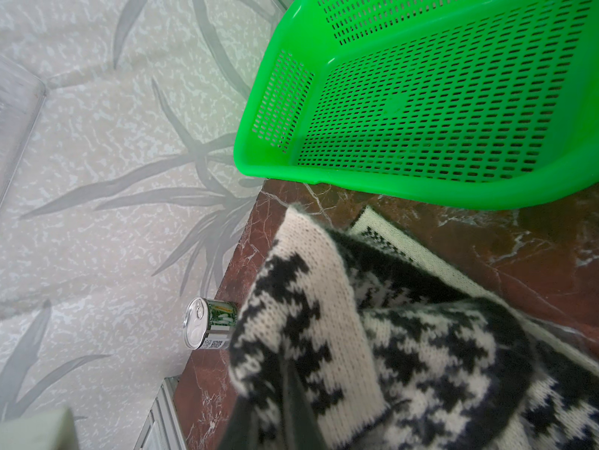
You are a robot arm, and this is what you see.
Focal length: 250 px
The camera depth at the point at [319, 278] is 3.8 inches.
Along the camera's viewing axis, the point at [161, 314] is 18.3 inches out.
Seen from the camera, the point at [53, 217] lies at a depth of 12.5 inches.
From the lens, the point at [440, 50] is about 12.1 inches away.
Looking through the camera, the point at [566, 26] is about 9.5 inches away.
